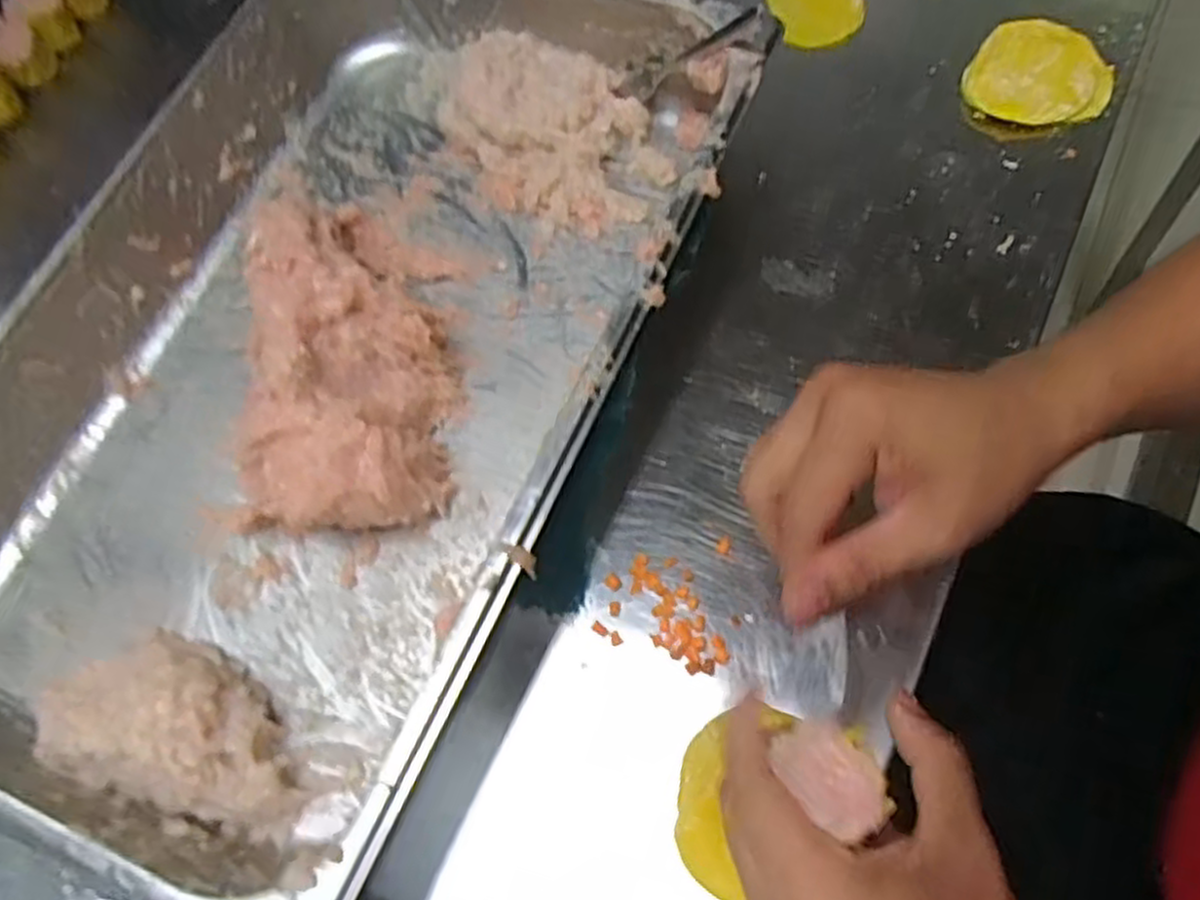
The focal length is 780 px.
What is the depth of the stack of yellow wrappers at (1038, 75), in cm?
48.6
